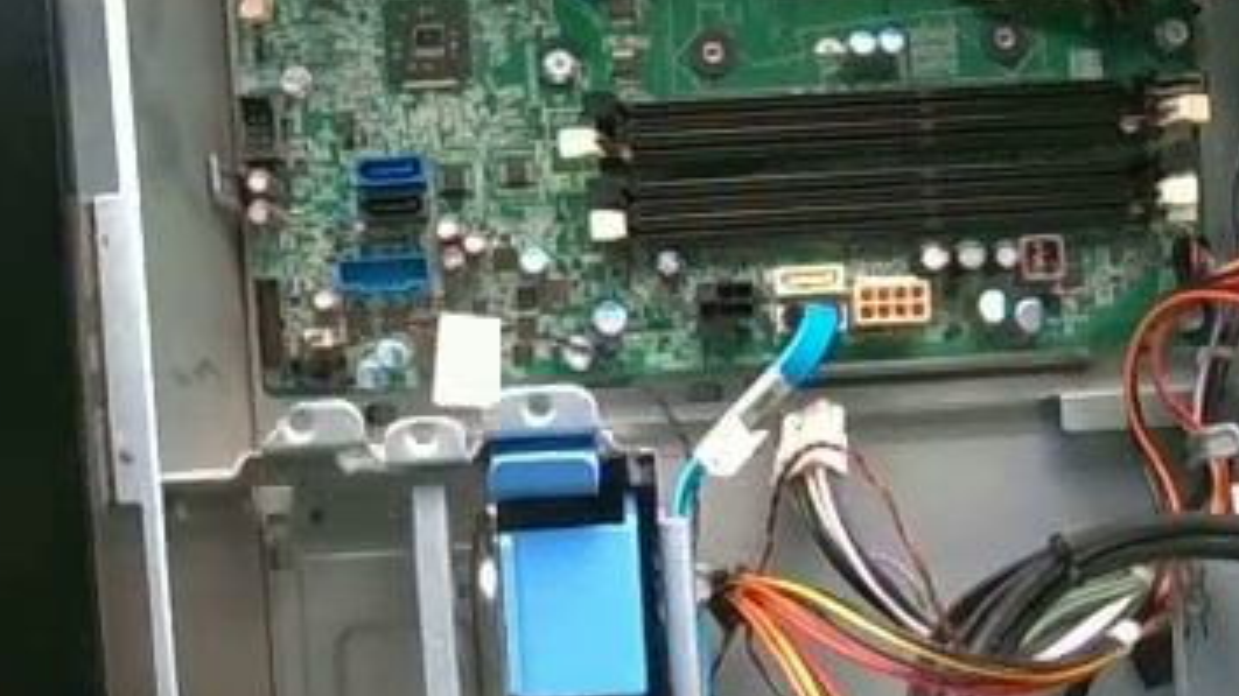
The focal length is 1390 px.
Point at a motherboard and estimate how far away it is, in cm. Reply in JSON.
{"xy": [656, 33], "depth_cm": 35.1}
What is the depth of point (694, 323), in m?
0.352
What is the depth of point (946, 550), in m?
0.373
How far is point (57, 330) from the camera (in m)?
0.192
